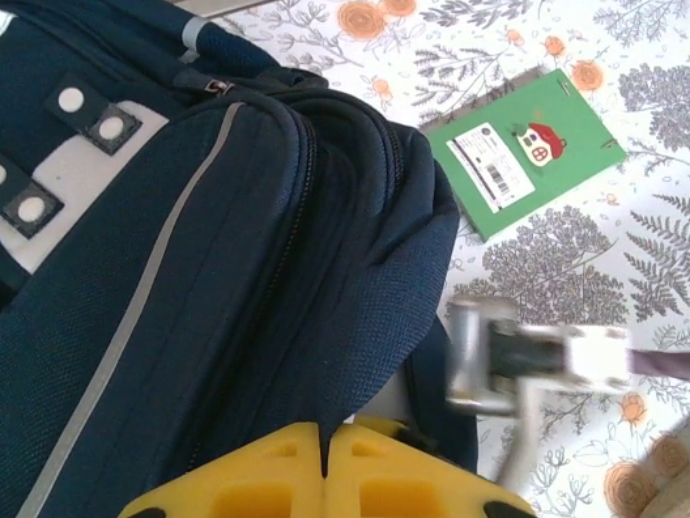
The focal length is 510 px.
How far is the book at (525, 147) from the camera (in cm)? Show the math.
Actual size ≈ 9.0 cm
Endpoints: (497, 99), (554, 198)
Size in pixels = sqrt((554 - 497)^2 + (198 - 99)^2) = 114 px
Distance = focal length * actual size / size in pixels = 510 * 9.0 / 114 = 40.3 cm
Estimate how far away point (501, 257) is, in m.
0.376
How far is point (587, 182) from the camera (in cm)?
40.8
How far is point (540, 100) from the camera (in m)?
0.407
